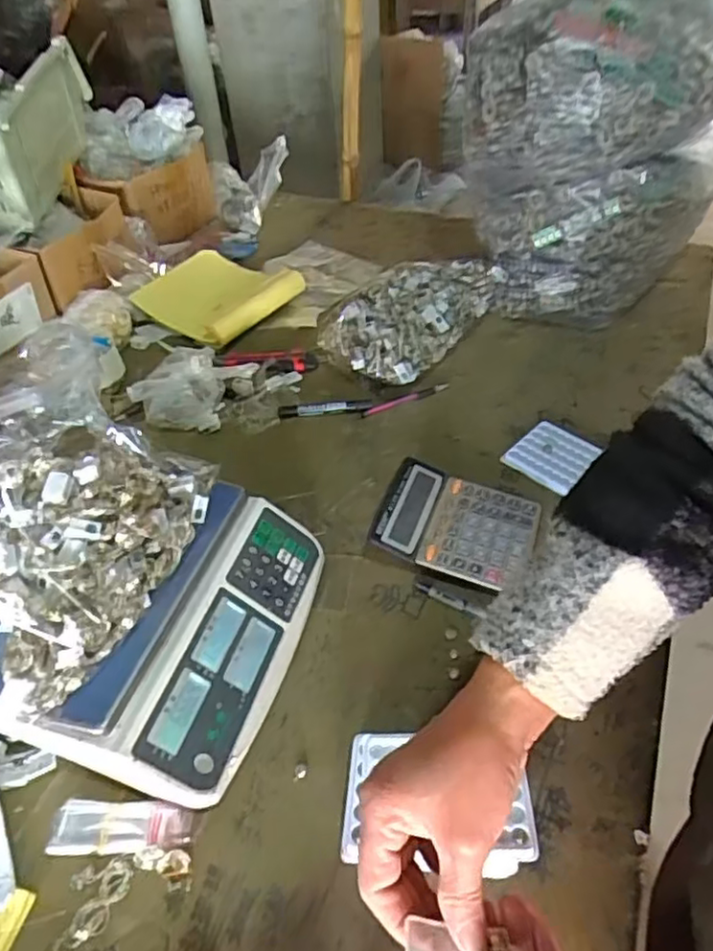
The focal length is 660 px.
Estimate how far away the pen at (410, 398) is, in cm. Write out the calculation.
Edges: (362, 413), (448, 386)
Physical span parallel to the image plane: about 12.4 cm
Span in the image = sqrt((448 - 362)^2 + (413 - 386)^2) = 90 px
Distance = focal length * physical span / span in the image = 660 * 12.4 / 90 = 90.9 cm
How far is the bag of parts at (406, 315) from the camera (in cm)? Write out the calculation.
Edges: (340, 369), (478, 260)
Physical span parallel to the image plane: about 26.0 cm
Span in the image = sqrt((478 - 340)^2 + (369 - 260)^2) = 176 px
Distance = focal length * physical span / span in the image = 660 * 26.0 / 176 = 97.5 cm
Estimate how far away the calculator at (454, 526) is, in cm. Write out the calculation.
Edges: (382, 499), (530, 553)
Physical span parallel to the image plane: about 17.4 cm
Span in the image = sqrt((530 - 382)^2 + (553 - 499)^2) = 158 px
Distance = focal length * physical span / span in the image = 660 * 17.4 / 158 = 72.7 cm
